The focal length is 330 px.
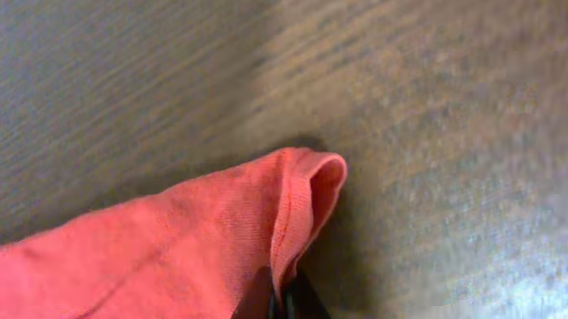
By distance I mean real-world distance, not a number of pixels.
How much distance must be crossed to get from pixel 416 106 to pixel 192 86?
0.072 m

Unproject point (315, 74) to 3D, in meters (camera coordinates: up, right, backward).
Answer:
(0.026, 0.010, -0.100)

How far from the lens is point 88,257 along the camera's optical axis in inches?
4.60

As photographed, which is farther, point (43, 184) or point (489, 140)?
point (43, 184)

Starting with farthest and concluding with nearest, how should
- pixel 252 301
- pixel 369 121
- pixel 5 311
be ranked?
1. pixel 5 311
2. pixel 369 121
3. pixel 252 301

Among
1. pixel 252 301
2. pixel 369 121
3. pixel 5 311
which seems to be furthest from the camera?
pixel 5 311

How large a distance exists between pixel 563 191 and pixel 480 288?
0.032 metres

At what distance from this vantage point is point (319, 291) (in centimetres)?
9.6

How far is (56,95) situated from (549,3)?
166 mm

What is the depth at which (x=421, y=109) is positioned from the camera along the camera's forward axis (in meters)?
0.092

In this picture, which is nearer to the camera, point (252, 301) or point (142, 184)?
point (252, 301)

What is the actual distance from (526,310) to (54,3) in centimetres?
19.2

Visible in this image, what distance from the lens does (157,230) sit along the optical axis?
0.110m

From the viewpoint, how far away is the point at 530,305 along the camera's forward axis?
0.269 ft

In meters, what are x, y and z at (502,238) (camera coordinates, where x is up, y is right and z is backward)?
(-0.021, 0.057, -0.085)

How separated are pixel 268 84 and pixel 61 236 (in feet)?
0.318

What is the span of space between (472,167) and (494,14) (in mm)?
42

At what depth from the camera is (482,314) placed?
8.5cm

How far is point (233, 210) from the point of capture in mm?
102

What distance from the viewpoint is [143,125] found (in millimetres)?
116

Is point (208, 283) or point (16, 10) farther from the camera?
point (16, 10)

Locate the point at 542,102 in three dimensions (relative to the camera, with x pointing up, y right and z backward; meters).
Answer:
(0.015, 0.067, -0.084)

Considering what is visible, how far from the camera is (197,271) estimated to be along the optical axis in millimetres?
105
